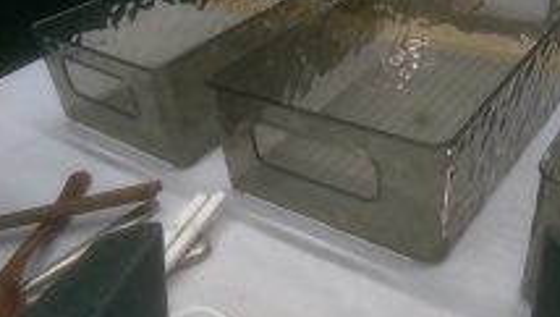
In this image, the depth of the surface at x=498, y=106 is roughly 29.3 cm.
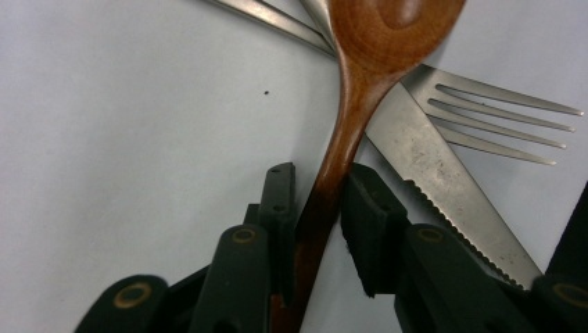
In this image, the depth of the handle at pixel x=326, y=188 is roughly 9.0 cm.
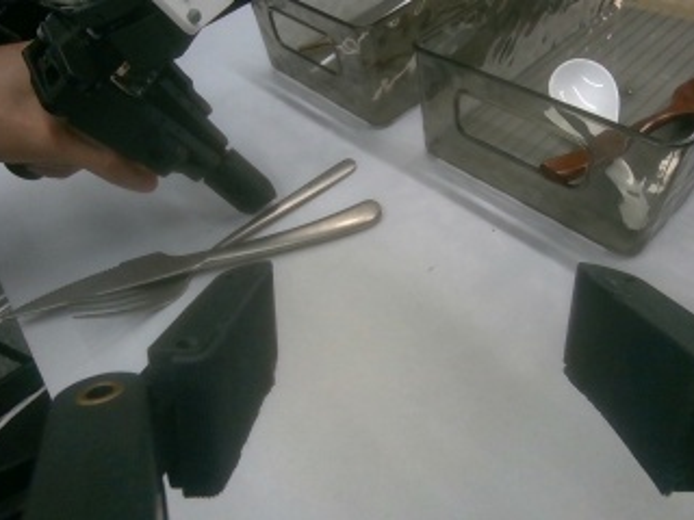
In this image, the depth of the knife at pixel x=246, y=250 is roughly 28.9 cm.
